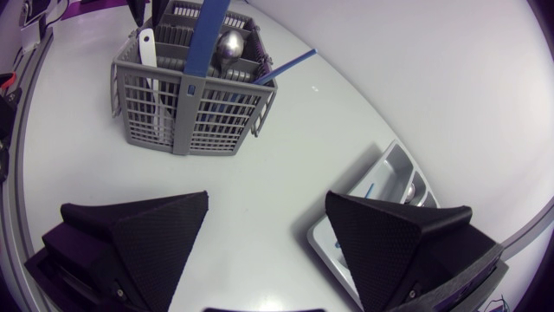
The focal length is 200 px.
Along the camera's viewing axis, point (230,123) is 8 inches out.
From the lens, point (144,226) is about 2 inches away.
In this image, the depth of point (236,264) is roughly 7 inches.
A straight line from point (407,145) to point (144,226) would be 30 inches long.
